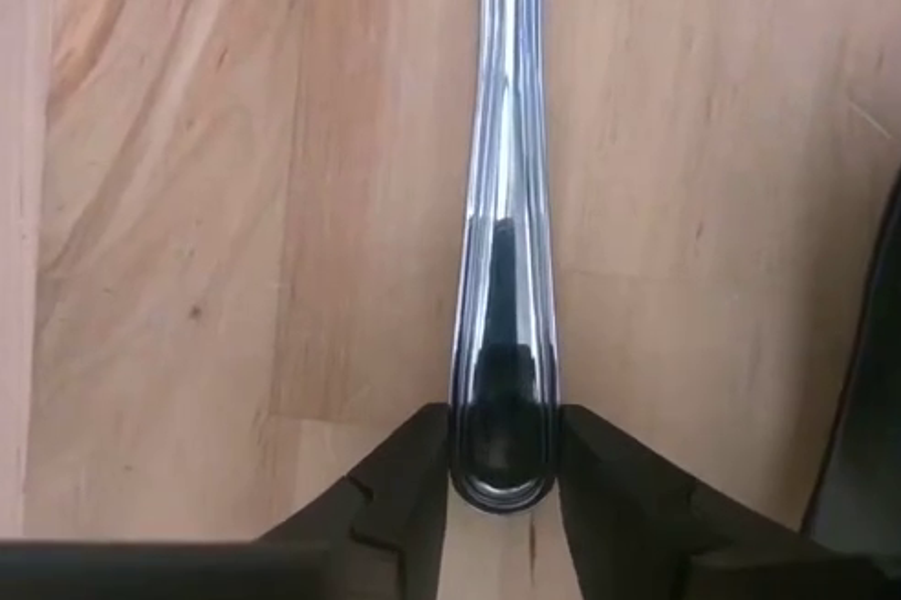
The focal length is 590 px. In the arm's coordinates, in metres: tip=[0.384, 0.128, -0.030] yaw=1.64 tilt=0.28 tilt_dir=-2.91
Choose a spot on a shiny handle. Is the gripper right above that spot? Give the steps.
Shiny handle: pixel (504, 434)
Where the gripper would land: (513, 427)
Offset right in the image ≈ -0.002 m
Offset up in the image ≈ 0.004 m
Image right, in the arm's axes = (cos(yaw), sin(yaw)) = (cos(1.64), sin(1.64)) = (-0.069, 0.998)
Image up, in the arm's axes = (-sin(yaw), cos(yaw)) = (-0.998, -0.069)
Move = offset right * image right + offset up * image up = -0.002 * (-0.069, 0.998) + 0.004 * (-0.998, -0.069) = (-0.004, -0.002) m
New position = tip + move = (0.384, 0.128) + (-0.004, -0.002) = (0.380, 0.126) m
Length of the move = sqrt((-0.004)^2 + (-0.002)^2) = 0.004 m
Lined up (within 0.02 m)? 0.004 < 0.02, so yes
